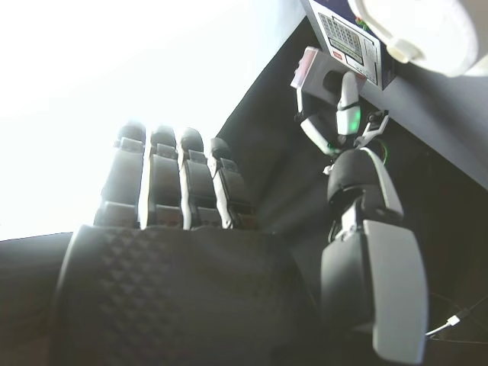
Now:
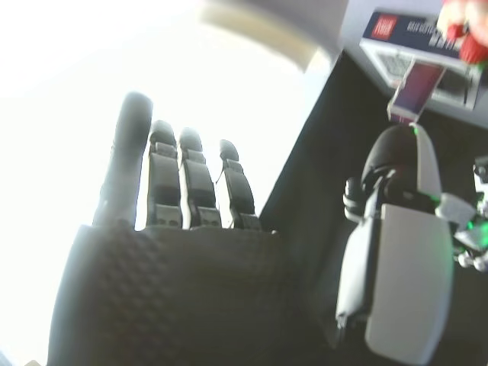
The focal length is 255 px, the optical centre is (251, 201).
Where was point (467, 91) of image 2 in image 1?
[375, 71]
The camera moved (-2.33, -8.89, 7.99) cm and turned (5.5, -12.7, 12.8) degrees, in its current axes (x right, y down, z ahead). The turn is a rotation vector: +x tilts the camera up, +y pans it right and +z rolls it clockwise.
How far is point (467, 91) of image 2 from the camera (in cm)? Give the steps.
In image 1: (375, 71)
Lens distortion: too large to triangulate
Estimated depth: about 29.9 cm
